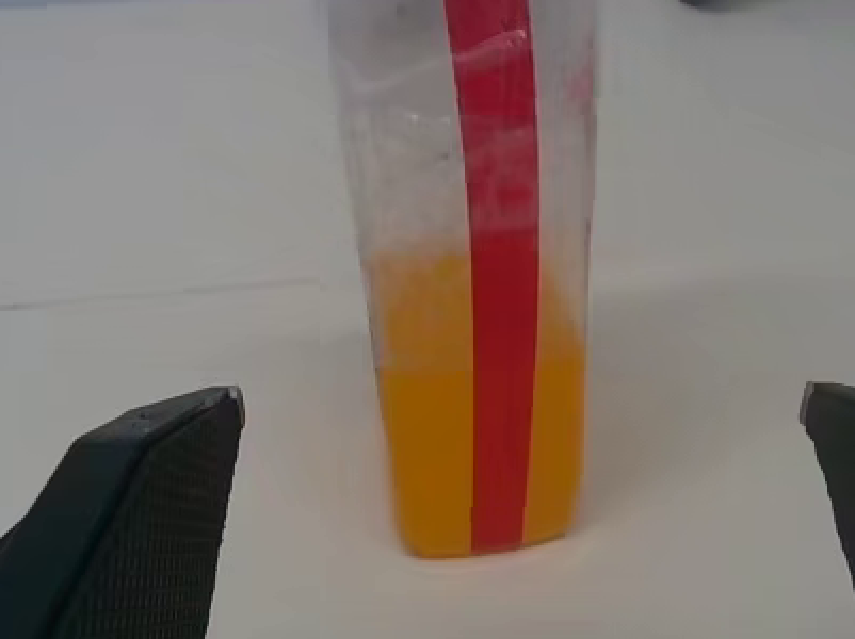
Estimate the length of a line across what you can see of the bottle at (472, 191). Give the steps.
Actual span ~ 4.6 cm
Endpoints: (350, 191), (591, 191)
Apparent span = 591 - 350 = 241 px
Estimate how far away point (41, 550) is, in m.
0.064
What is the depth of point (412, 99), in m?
0.143
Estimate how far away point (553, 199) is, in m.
0.154
